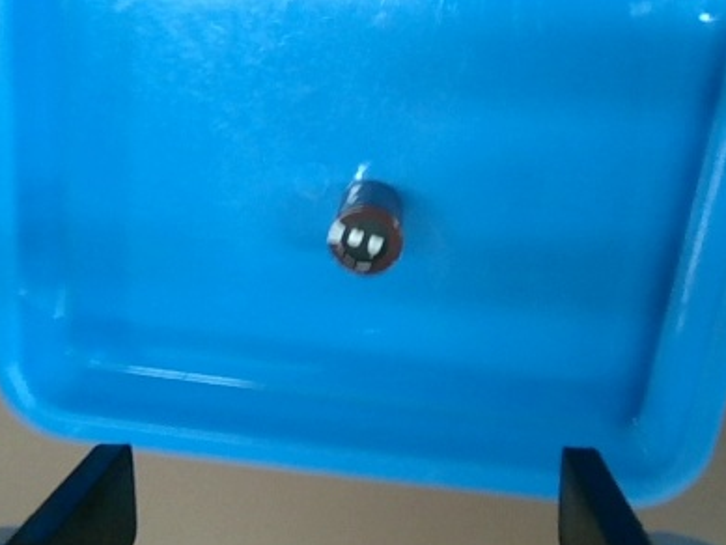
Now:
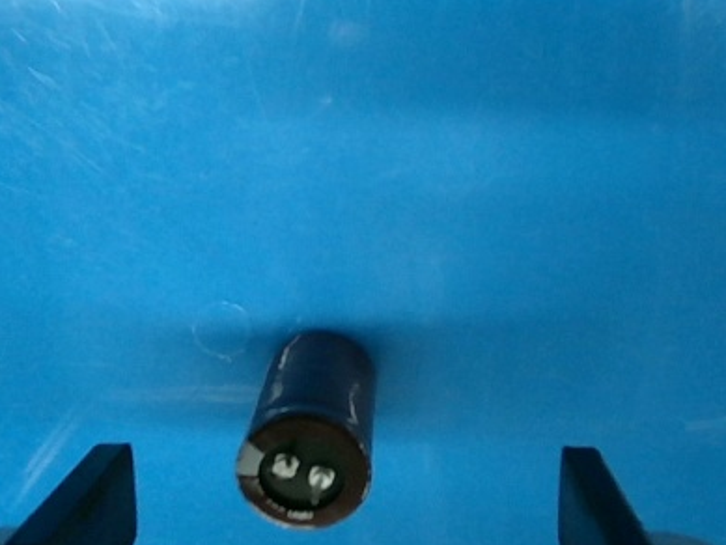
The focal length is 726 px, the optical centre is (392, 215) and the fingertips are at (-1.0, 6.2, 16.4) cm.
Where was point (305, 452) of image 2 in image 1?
[367, 228]
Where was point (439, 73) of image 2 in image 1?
[442, 26]
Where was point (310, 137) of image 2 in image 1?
[368, 63]
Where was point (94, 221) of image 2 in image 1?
[240, 112]
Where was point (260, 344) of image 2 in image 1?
[335, 187]
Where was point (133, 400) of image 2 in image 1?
[258, 226]
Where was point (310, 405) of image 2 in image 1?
[370, 204]
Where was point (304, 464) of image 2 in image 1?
[366, 235]
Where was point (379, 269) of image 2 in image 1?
[406, 143]
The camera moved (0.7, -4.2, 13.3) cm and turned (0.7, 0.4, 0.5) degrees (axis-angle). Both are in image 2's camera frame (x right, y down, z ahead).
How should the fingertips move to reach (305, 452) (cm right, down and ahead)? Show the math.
Match in image 1: (367, 228)
Lens distortion: small
Corrected for the turn = (367, 228) rotated by (-0.7, -0.4, -0.5) degrees = (362, 237)
Shift in y = 237 - 452 = -215 px
Pixels from centre = 237 - 215 = 22 px
Depth = (focal length · move down - pixels from centre · move ahead) / shift = (726 · (-4.2) - 22 · 13.3) / (-215) = (-3049.2 - 292.6) / (-215) = -3341.8 / (-215) = 15.5 cm
Right of the camera = (x - centre x) · depth / focal length = (305 - 392) · 15.5 / 726 = -1.9 cm
Down from the camera = (y - centre y) · depth / focal length = (452 - 215) · 15.5 / 726 = 5.1 cm
From the fingertips = (right, down, depth) - fingertips = (-1.9, 5.1, 15.5) - (-1.0, 6.2, 16.4) = (-0.9, -1.1, -0.9) cm
Is that point where the fingertips would close? maybe
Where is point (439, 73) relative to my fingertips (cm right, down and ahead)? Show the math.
Match in image 1: (442, 26)
Lens distortion: small
Corrected for the turn = (442, 26) rotated by (-0.7, -0.4, -0.5) degrees = (435, 35)
Shift in y = 35 - 73 = -38 px
Pixels from centre = 35 - 215 = -180 px
Depth = (focal length · move down - pixels from centre · move ahead) / shift = (726 · (-4.2) - (-180) · 13.3) / (-38) = (-3049.2 - (-2394)) / (-38) = -655.2 / (-38) = 17.2 cm
Right of the camera = (x - centre x) · depth / focal length = (439 - 392) · 17.2 / 726 = 1.1 cm
Down from the camera = (y - centre y) · depth / focal length = (73 - 215) · 17.2 / 726 = -3.4 cm
From the fingertips = (right, down, depth) - fingertips = (1.1, -3.4, 17.2) - (-1.0, 6.2, 16.4) = (2.1, -9.6, 0.8) cm
Is that point where the fingertips would close? no
